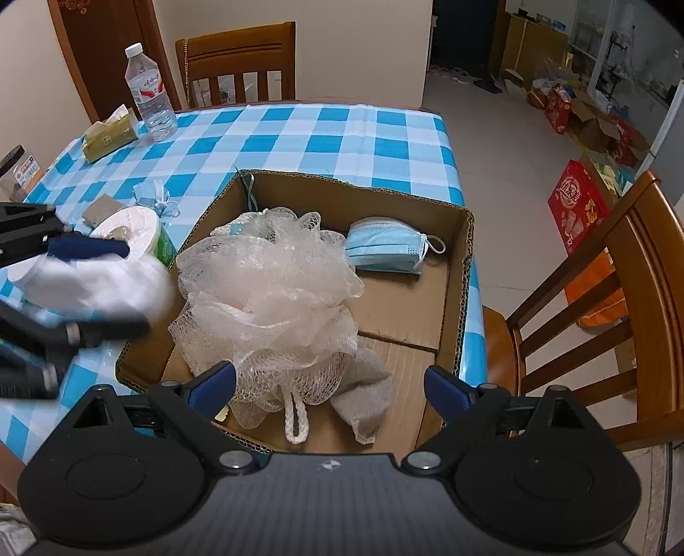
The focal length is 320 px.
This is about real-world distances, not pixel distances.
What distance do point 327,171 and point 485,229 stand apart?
3.845ft

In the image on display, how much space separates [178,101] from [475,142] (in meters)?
2.123

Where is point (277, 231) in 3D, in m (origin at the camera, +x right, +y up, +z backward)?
(-0.039, 0.044, -0.221)

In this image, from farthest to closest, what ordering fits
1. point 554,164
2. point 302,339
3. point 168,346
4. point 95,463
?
point 554,164
point 168,346
point 302,339
point 95,463

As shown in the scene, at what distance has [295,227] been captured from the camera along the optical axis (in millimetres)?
222

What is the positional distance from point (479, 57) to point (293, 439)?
3.977m

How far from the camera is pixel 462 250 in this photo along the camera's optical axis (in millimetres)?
270

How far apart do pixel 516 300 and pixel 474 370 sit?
3.523 ft

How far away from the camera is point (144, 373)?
9.56 inches

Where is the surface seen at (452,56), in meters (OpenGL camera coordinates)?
(1.303, 2.582, -2.585)

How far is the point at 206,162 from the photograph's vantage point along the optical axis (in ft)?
1.505

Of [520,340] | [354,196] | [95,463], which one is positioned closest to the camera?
[95,463]

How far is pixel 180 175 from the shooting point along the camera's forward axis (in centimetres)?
44.8

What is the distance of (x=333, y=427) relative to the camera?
0.240 m

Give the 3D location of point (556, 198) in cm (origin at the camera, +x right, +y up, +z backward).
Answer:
(120.3, 51.0, -134.5)

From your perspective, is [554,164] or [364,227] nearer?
[364,227]

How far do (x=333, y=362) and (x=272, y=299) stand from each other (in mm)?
61

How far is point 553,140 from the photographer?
186.2 cm

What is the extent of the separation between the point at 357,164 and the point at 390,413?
34.2 cm

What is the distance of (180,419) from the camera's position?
7.3cm

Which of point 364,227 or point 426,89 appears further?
point 426,89

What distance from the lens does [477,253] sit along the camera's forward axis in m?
1.273

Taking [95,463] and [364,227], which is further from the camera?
[364,227]
